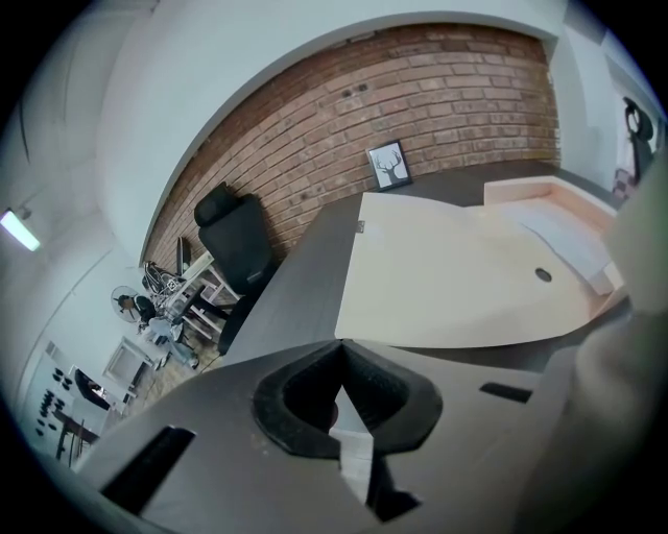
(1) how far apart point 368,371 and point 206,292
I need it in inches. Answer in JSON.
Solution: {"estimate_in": 64.6}
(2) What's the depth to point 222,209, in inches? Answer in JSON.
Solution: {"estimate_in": 30.5}
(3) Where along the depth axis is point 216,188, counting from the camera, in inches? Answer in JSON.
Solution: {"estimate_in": 28.8}
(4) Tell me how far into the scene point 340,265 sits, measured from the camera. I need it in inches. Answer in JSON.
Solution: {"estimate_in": 12.8}
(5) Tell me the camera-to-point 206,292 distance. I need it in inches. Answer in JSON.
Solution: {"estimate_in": 46.2}
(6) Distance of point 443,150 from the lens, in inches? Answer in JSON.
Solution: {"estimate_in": 20.0}
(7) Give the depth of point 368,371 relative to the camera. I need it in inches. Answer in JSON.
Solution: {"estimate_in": 3.0}
